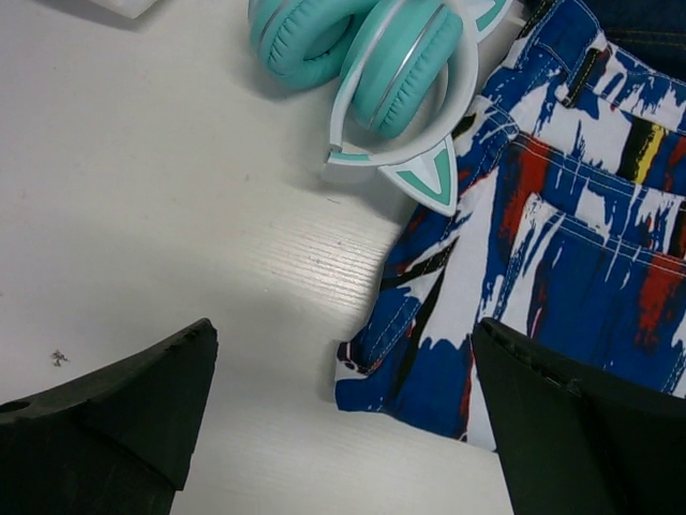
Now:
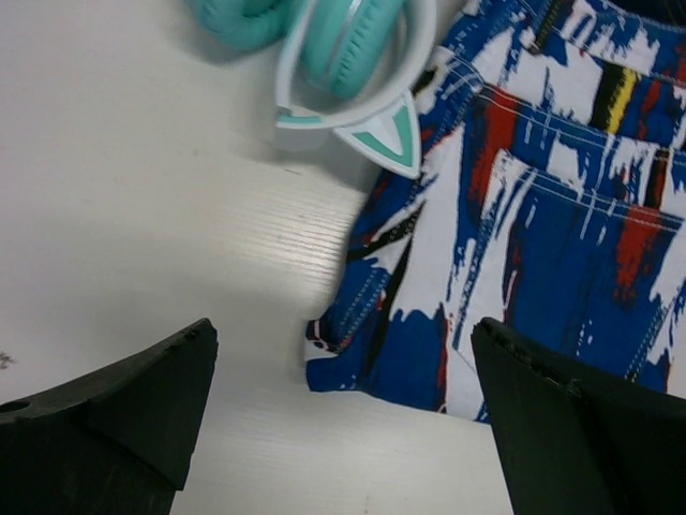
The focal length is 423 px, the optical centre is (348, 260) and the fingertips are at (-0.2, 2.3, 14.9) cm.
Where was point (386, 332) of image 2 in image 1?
[414, 358]
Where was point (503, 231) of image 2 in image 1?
[530, 269]
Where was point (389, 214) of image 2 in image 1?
[424, 247]
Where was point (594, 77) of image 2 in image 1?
[623, 131]
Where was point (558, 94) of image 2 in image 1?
[589, 145]
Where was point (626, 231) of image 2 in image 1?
[650, 277]
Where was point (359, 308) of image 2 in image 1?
[390, 334]
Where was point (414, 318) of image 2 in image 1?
[441, 346]
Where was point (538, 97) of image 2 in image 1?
[570, 146]
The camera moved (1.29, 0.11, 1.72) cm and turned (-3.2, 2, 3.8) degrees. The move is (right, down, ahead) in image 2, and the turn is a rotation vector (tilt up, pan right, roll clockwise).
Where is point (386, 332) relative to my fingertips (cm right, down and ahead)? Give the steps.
Same point in image 1: (414, 358)
Lens distortion: small
Corrected for the turn = (414, 358) rotated by (3.2, -2, -3.8) degrees = (404, 329)
Parallax in x = 404 - 386 = 18 px
Pixels from centre = 404 - 348 = 56 px
Depth = (focal length * move right - pixels from centre * move ahead) / parallax = (423 * 1.29 - 56 * 1.72) / 18 = (545.67 - 96.32) / 18 = 449.35 / 18 = 25.0 cm
Right of the camera = (x - centre x) * depth / focal length = (386 - 348) * 25.0 / 423 = 2.2 cm
Down from the camera = (y - centre y) * depth / focal length = (332 - 260) * 25.0 / 423 = 4.3 cm
From the fingertips = (right, down, depth) - fingertips = (2.2, 4.3, 25.0) - (-0.2, 2.3, 14.9) = (2.4, 2.0, 10.1) cm
Between the fingers? no
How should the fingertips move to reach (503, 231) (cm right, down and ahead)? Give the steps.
Same point in image 1: (530, 269)
Lens distortion: small
Corrected for the turn = (530, 269) rotated by (3.2, -2, -3.8) degrees = (512, 234)
Parallax in x = 512 - 503 = 9 px, too small to triangulate
Depth by eye ≈ 26.6 cm
Right of the camera = (x - centre x) * depth / focal length = (503 - 348) * 26.6 / 423 = 9.7 cm
Down from the camera = (y - centre y) * depth / focal length = (231 - 260) * 26.6 / 423 = -1.8 cm
From the fingertips = (right, down, depth) - fingertips = (9.7, -1.8, 26.6) - (-0.2, 2.3, 14.9) = (9.9, -4.1, 11.7) cm
Between the fingers? no
